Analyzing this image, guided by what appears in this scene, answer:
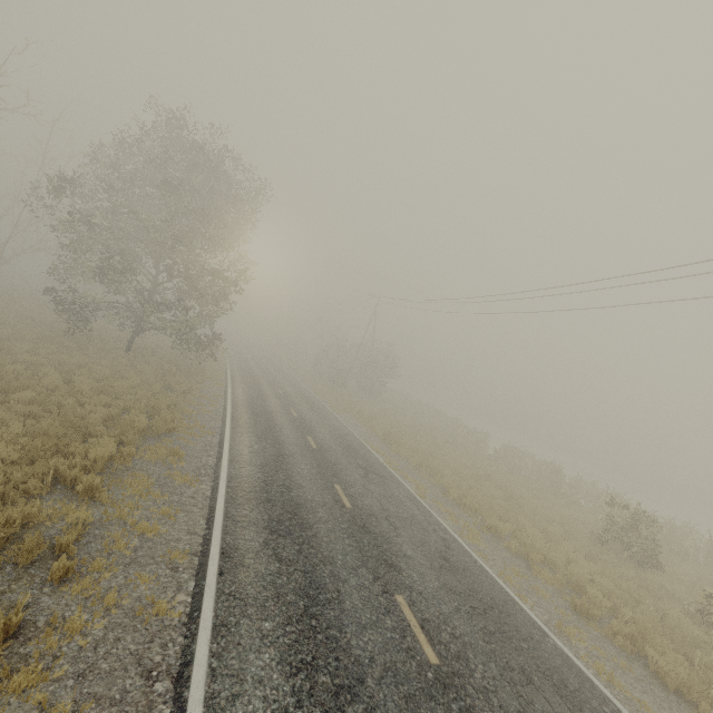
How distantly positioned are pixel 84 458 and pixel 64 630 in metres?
5.13

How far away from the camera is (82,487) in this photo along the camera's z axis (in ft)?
24.4

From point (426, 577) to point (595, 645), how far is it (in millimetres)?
4205

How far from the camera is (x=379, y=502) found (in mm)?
11609

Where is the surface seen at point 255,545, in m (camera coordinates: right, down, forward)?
(-2.11, 3.94, 7.45)

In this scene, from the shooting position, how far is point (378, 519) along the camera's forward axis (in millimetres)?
10352

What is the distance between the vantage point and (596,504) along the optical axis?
68.8 ft

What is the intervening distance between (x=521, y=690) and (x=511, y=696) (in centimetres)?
34

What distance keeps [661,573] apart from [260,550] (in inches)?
614

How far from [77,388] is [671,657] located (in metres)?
19.3

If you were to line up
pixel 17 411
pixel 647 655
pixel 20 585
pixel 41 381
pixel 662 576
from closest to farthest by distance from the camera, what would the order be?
pixel 20 585 < pixel 647 655 < pixel 17 411 < pixel 41 381 < pixel 662 576

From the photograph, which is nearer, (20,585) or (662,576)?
(20,585)

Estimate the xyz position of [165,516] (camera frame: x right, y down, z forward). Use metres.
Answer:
(-4.17, 3.49, 7.78)

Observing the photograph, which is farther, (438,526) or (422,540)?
(438,526)

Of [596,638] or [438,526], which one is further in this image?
[438,526]

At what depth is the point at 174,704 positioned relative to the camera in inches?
166

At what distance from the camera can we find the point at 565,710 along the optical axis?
577 centimetres

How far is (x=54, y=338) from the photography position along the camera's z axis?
18.9 meters

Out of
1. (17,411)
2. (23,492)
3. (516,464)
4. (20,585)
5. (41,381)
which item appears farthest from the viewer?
(516,464)

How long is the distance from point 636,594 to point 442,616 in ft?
28.3

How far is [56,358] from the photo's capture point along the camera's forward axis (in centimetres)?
1609

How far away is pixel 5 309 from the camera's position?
23.4m
